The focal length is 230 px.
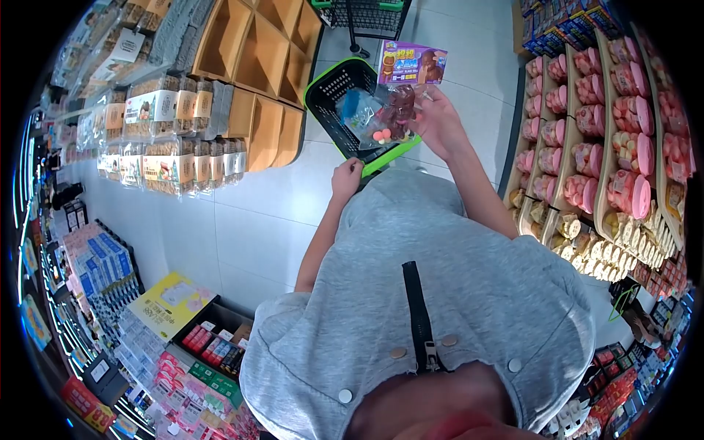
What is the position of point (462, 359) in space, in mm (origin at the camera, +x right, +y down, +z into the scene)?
(86, 106, 144)

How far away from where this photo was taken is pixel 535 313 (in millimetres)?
165

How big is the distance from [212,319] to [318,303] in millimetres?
2107

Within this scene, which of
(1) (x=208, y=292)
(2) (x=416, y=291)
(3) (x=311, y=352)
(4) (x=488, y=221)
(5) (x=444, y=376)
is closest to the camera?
(5) (x=444, y=376)

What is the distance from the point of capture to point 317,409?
6.39 inches

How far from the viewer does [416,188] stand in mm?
466

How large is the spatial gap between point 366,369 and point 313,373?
0.056 meters

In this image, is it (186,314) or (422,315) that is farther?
(186,314)

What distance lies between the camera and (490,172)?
1.273 meters

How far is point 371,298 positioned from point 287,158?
4.295ft

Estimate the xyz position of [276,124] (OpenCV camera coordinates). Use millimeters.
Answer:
(-410, -535, 1028)

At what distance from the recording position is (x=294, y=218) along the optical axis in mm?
1569

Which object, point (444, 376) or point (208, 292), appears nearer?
point (444, 376)

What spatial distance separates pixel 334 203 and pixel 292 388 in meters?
0.438

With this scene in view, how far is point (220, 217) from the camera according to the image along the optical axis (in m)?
1.689

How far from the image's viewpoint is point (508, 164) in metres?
1.224

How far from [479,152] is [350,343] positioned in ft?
4.920

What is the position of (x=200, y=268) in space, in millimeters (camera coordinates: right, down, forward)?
(-1692, 443, 1999)

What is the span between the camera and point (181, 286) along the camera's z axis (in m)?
1.792

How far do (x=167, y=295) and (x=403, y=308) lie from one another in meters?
2.492

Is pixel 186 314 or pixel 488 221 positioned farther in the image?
pixel 186 314

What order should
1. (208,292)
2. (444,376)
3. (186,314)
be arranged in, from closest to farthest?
1. (444,376)
2. (186,314)
3. (208,292)

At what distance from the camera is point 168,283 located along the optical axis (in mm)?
1781
